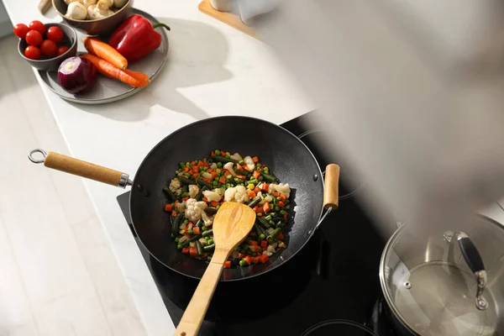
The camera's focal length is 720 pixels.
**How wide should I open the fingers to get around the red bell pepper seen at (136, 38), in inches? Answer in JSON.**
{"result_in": 3.5}

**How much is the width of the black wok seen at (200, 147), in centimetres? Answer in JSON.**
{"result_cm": 28.6}

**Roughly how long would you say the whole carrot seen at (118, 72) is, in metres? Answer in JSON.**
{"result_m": 0.146}

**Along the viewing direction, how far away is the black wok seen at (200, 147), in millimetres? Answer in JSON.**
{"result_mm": 1348}

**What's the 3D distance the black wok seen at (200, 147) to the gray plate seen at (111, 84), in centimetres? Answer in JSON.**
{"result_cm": 27.3}

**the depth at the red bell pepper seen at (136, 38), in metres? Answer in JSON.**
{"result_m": 1.483}

